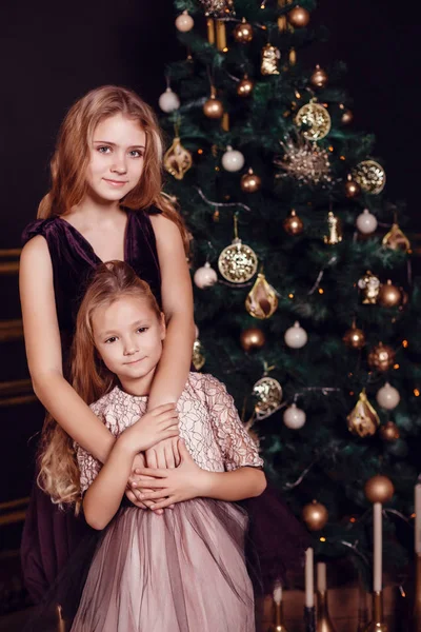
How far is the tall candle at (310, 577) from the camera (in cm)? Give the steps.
Edge pixels: (309, 547), (309, 608)
Physical size: about 18.6 cm
Apparent size = 608 - 547 = 61 px
Focal length: about 870 px
Distance from the camera = focal length * physical size / apparent size = 870 * 18.6 / 61 = 265.3 cm
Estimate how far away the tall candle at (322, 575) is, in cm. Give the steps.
Edge pixels: (321, 562), (321, 594)
Physical size: about 10.1 cm
Apparent size = 594 - 562 = 32 px
Distance from the camera = focal length * physical size / apparent size = 870 * 10.1 / 32 = 274.6 cm
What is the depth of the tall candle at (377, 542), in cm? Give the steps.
Edge pixels: (377, 502), (377, 594)
Physical size: about 27.3 cm
Apparent size = 594 - 502 = 92 px
Distance from the camera = focal length * physical size / apparent size = 870 * 27.3 / 92 = 258.2 cm
